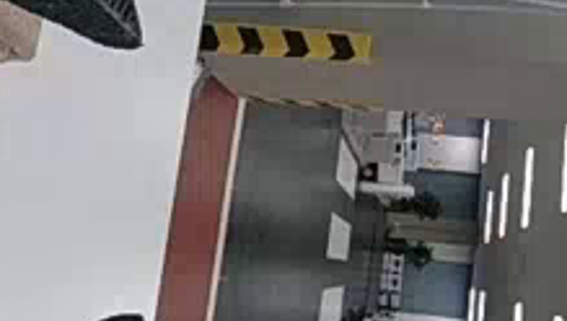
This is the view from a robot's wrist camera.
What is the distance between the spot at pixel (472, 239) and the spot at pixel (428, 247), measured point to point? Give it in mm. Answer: About 1086 millimetres
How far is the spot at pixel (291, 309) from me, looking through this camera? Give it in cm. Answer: About 506.7 centimetres
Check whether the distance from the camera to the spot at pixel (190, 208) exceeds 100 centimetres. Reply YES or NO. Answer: YES
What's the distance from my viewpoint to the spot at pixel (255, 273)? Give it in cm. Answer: About 395.5 centimetres
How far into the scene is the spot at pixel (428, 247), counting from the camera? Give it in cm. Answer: About 1344.7 centimetres
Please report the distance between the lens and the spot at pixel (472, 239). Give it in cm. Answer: About 1310.1 centimetres
